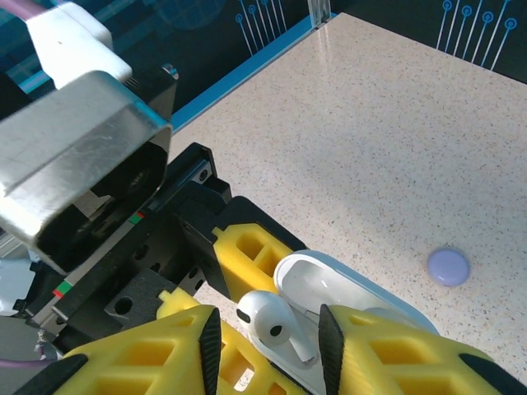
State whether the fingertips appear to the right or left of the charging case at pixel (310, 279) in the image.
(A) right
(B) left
(B) left
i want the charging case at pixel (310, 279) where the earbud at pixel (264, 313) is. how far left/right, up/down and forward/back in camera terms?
Left 1.6 centimetres / down 0.6 centimetres / back 1.5 centimetres
